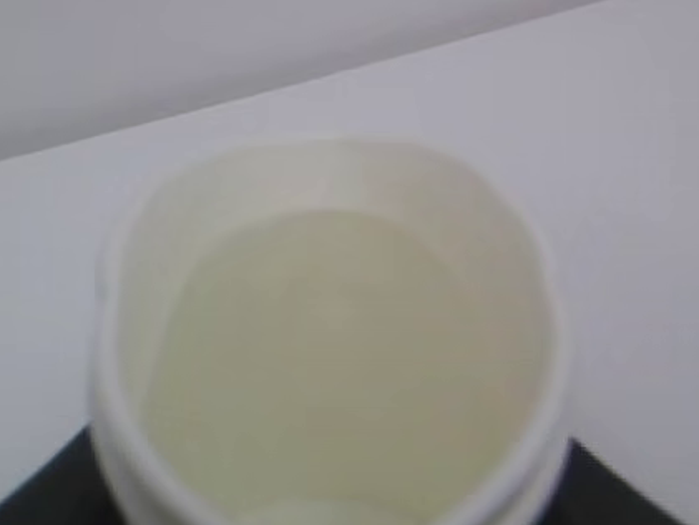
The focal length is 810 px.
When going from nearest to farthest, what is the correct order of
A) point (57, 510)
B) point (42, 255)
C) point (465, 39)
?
point (57, 510) < point (42, 255) < point (465, 39)

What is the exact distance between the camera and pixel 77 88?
0.358 m

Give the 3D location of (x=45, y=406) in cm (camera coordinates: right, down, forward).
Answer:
(-8.2, 3.9, 21.9)

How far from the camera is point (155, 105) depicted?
1.258ft

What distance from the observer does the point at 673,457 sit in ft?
0.676

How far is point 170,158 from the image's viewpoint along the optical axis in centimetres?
33.3

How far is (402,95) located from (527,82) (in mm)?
60

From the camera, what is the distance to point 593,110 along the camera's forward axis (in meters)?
0.364

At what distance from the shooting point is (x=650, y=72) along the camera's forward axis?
396 millimetres

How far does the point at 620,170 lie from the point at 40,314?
0.219 m

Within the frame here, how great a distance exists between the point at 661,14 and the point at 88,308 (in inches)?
14.28

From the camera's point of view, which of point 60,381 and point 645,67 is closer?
point 60,381

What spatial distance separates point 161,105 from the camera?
386mm

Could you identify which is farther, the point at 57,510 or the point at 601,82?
the point at 601,82

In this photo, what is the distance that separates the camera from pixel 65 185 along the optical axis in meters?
0.316

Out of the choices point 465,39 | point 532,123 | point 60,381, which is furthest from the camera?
point 465,39

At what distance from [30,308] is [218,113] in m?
0.147

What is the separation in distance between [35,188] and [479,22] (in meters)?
0.269

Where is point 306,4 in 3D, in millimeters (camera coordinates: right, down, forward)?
(-21, -127, 396)

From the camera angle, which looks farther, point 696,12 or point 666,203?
point 696,12

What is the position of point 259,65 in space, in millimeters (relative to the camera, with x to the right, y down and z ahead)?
(-45, -98, 402)

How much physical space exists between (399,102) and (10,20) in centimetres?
17.0

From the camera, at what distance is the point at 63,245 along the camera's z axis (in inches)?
11.10
